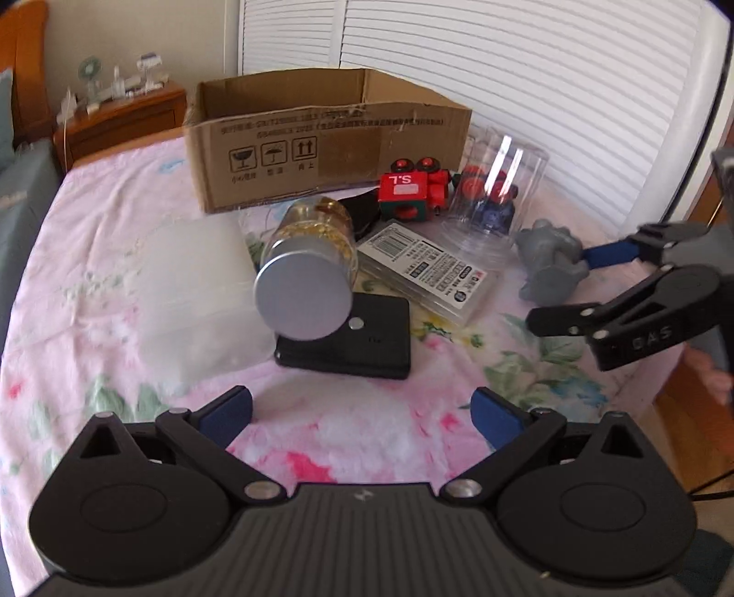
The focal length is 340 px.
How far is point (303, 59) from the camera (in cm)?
82.9
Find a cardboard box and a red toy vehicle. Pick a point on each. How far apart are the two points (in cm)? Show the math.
Cardboard box: pixel (266, 137), depth ≈ 22.0 cm
Red toy vehicle: pixel (414, 194), depth ≈ 23.2 cm
Offset in the image plane ≈ 11.5 cm
Depth offset = 23.2 - 22.0 = 1.2 cm
Straight-line distance = sqrt(offset in the image plane^2 + depth offset^2) = sqrt(11.5^2 + 1.2^2) = 11.6 cm
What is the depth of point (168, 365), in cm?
14.2
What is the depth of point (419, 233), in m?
0.25
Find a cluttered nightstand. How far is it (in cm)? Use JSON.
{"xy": [120, 121], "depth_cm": 74.0}
